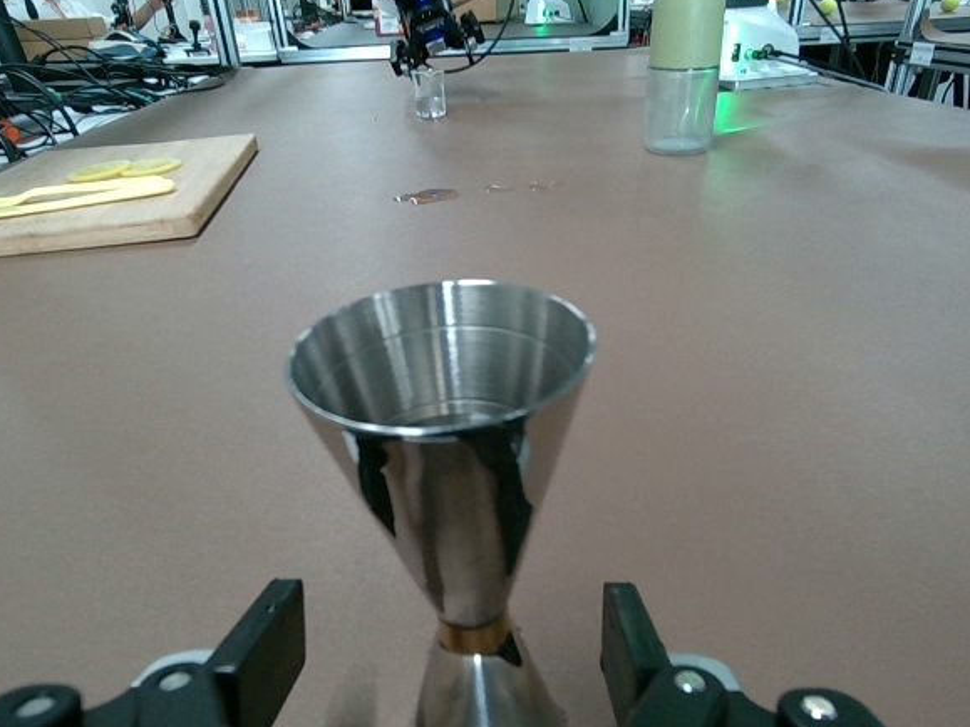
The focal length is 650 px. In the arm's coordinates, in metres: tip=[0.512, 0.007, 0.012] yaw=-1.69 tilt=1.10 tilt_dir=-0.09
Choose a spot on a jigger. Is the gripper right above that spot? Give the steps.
Jigger: pixel (439, 389)
Going straight down, the gripper lands at: (453, 604)
Gap right in the picture ≈ 0.005 m, after correcting for the viewing angle (in raw pixels, the point is left of the landing spot)
Gap up in the picture ≈ -0.009 m, after correcting for the viewing angle (in raw pixels, the point is above the landing spot)
Picture right, in the arm's axes = (cos(yaw), sin(yaw)) = (cos(-1.69), sin(-1.69)) = (-0.119, -0.993)
Picture up, in the arm's axes = (-sin(yaw), cos(yaw)) = (0.993, -0.119)
Move = gap right × picture right + gap up × picture up = 0.005 × (-0.119, -0.993) + (-0.009) × (0.993, -0.119) = (-0.010, -0.004) m
Goal = tip + move = (0.512, 0.007) + (-0.010, -0.004) = (0.502, 0.003) m
Distance to move = √((-0.010)² + (-0.004)²) = 0.011 m
Lined up (within 0.02 m)? 0.011 < 0.02, so yes
